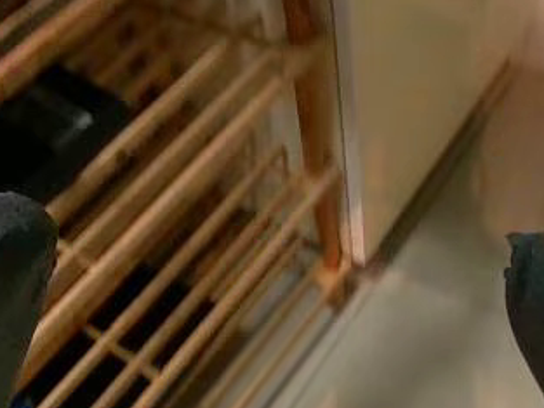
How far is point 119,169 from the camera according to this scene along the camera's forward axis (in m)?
0.549

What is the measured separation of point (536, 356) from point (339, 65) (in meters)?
0.555

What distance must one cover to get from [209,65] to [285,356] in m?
0.407

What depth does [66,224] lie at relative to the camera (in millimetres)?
516

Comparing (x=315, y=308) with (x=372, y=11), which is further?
(x=315, y=308)

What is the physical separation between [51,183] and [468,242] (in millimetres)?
598

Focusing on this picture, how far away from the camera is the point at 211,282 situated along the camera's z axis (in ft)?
2.232

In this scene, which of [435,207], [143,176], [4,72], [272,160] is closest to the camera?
[4,72]

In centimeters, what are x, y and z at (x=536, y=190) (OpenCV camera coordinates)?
(34.7, -1.9, 94.7)

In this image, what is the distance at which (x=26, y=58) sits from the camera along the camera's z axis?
1.199 feet

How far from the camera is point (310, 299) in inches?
34.06

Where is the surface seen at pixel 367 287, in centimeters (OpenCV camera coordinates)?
(12.2, 10.7, 91.9)

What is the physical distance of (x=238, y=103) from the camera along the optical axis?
618 millimetres

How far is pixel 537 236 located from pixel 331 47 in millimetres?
537

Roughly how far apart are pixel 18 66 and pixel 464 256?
68.4 centimetres

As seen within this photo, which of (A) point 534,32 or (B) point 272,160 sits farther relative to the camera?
(A) point 534,32

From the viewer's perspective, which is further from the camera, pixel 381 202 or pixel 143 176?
pixel 381 202

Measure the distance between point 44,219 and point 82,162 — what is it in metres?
0.430

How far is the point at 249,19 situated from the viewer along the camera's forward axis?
1.939 ft

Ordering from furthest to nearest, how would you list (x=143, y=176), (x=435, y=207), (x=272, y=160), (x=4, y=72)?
1. (x=435, y=207)
2. (x=272, y=160)
3. (x=143, y=176)
4. (x=4, y=72)

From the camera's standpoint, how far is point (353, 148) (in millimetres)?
725

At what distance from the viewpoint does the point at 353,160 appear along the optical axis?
74.1 cm

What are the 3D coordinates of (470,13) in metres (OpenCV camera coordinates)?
(0.232, -0.225, 0.832)
